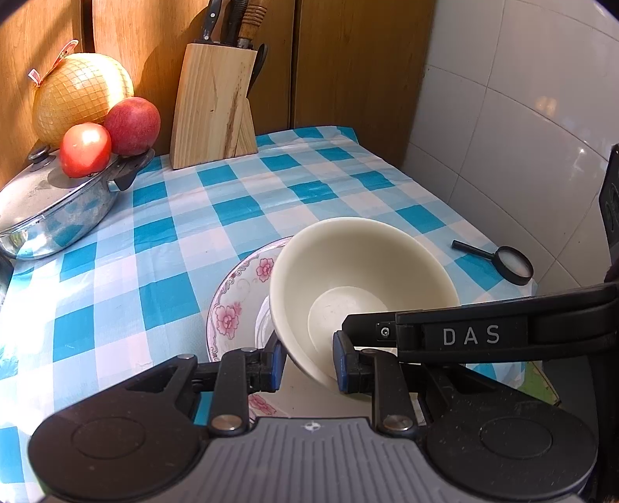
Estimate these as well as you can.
pink-flowered plate visible? Reply YES or NO.
YES
At which pixel can you see the cream bowl, and how far away, in millimeters?
x=348, y=263, 184 millimeters
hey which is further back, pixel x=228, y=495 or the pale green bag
Not visible
